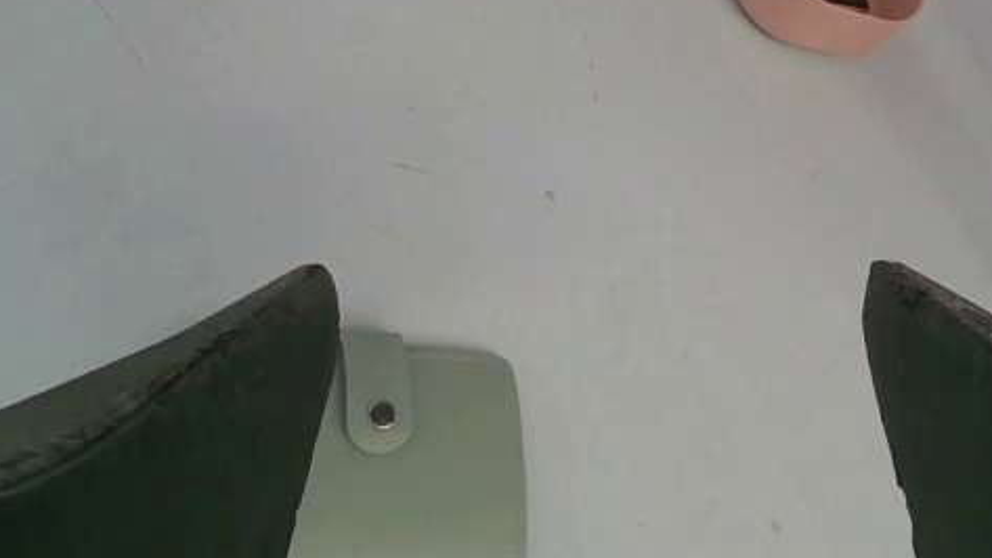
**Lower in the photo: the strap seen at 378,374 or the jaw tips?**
the strap seen at 378,374

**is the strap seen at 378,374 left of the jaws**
yes

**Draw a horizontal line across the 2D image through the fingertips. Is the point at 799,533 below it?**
yes

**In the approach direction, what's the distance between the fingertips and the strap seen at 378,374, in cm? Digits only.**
6.1

